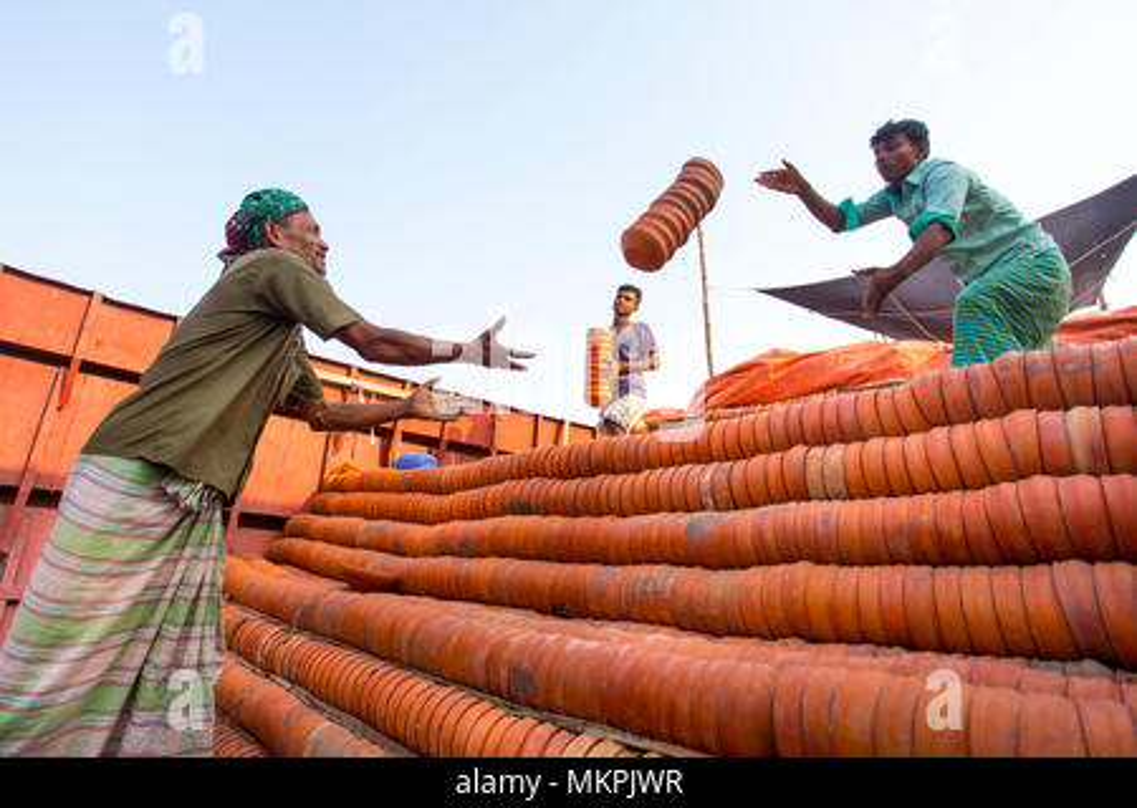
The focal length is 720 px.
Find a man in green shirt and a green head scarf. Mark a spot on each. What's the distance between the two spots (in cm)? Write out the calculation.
Man in green shirt: pixel (961, 238), depth ≈ 230.4 cm
Green head scarf: pixel (256, 220), depth ≈ 184.7 cm
Gap across the image ≈ 204.9 cm
Depth gap = 230.4 - 184.7 = 45.7 cm
Straight-line distance = √(gap across the image² + depth gap²) = √(204.9² + 45.7²) = 209.9 cm
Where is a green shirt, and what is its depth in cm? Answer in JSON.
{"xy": [228, 372], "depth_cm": 159.0}
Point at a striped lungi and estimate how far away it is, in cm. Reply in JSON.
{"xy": [1011, 309], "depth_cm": 215.4}
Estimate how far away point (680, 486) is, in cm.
212.0
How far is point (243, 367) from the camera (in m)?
1.609
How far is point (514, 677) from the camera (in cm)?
156.9
